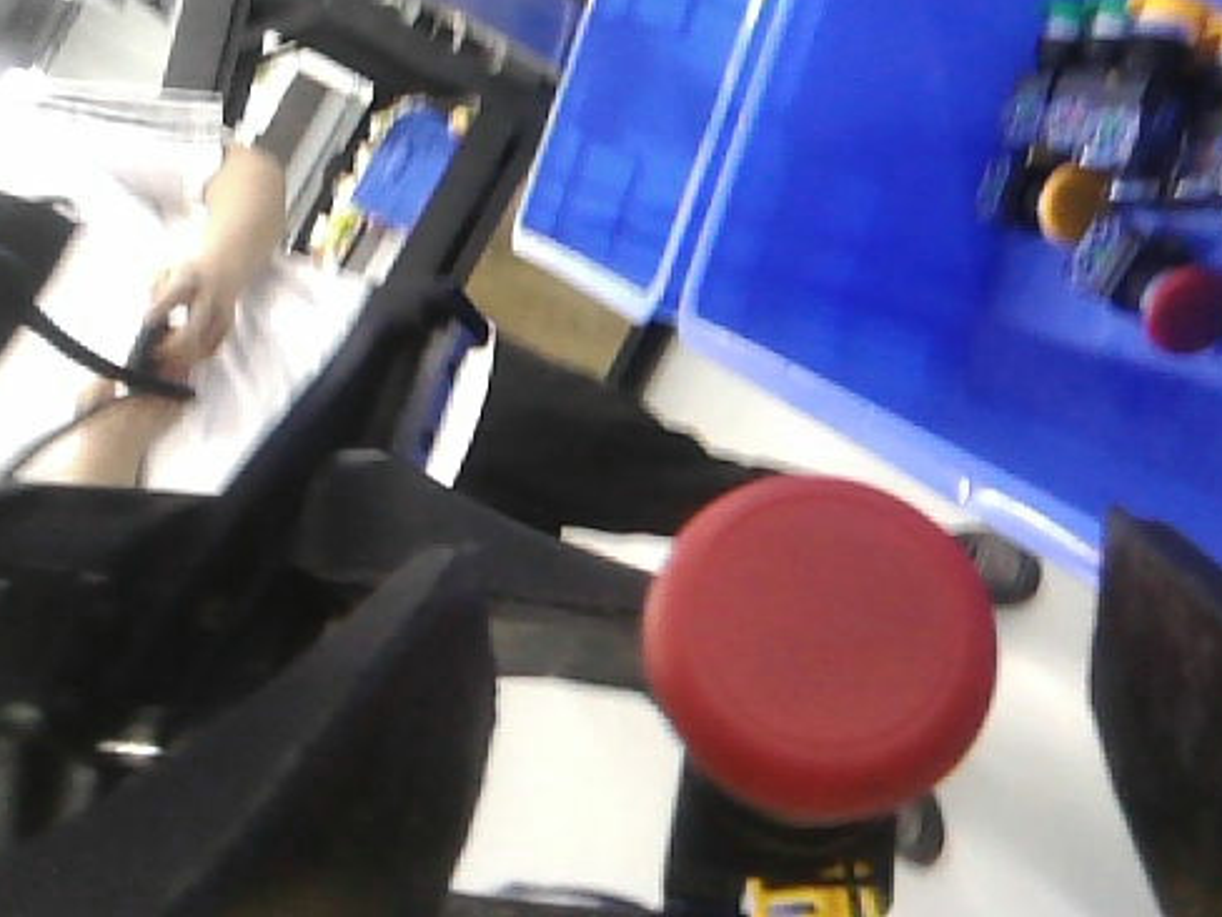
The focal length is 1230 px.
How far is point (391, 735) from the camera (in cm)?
9.1
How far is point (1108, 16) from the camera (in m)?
0.583
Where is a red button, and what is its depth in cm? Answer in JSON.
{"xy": [820, 627], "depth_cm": 13.3}
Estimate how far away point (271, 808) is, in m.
0.073
